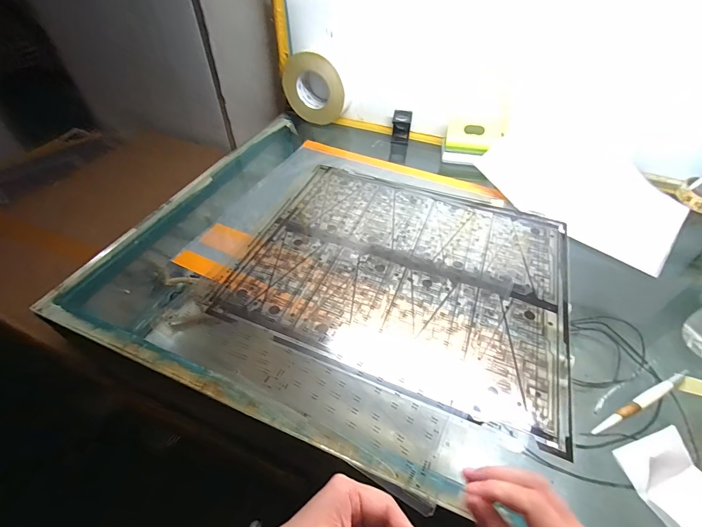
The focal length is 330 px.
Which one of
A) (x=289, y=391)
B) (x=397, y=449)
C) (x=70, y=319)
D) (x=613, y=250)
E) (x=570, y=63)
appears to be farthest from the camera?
(x=570, y=63)

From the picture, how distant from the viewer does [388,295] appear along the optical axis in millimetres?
431

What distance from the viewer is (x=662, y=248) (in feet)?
1.674

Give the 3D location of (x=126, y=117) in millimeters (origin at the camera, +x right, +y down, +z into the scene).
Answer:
(-669, -436, 994)

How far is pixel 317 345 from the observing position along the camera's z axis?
0.381 meters

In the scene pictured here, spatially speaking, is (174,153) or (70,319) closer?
(70,319)

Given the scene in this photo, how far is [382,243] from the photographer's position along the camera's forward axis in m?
0.498

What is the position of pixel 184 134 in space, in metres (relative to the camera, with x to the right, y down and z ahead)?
(-0.564, -0.436, 1.129)

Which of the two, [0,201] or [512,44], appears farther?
[0,201]

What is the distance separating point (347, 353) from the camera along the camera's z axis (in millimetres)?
375

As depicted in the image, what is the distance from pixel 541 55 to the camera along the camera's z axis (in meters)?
0.724

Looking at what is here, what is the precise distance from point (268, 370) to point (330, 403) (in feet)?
0.251

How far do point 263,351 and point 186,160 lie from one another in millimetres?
1007

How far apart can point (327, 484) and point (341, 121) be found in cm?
68.9

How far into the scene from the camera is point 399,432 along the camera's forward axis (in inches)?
12.62

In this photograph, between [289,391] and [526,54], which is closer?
[289,391]

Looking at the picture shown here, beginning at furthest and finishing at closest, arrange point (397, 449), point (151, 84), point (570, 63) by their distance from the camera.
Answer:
point (151, 84) > point (570, 63) > point (397, 449)

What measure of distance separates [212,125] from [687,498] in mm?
1360

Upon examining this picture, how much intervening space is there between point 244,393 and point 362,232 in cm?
27.8

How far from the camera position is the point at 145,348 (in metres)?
0.390

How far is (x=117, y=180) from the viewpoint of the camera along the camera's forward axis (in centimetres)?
99.7

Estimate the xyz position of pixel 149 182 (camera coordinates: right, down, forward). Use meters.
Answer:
(-0.651, -0.260, 1.079)

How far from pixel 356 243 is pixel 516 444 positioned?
1.012ft
